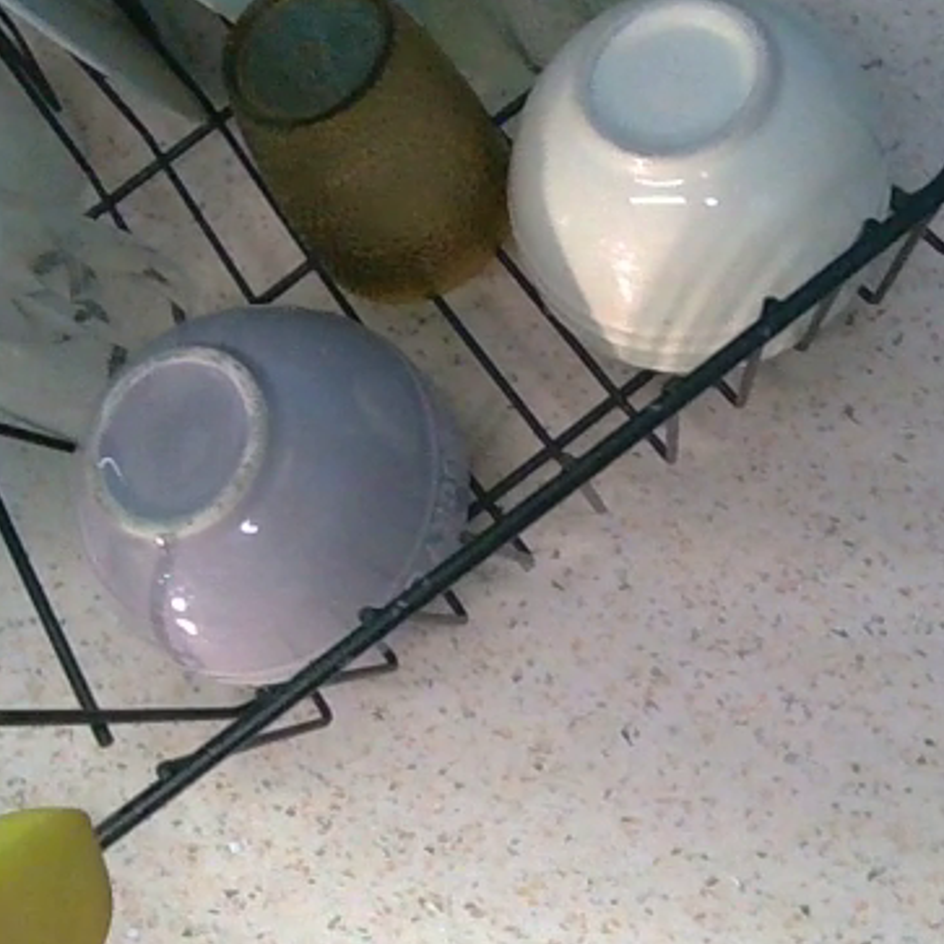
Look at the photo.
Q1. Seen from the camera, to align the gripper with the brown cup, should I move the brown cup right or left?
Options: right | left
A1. right

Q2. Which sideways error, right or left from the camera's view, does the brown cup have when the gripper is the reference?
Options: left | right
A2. left

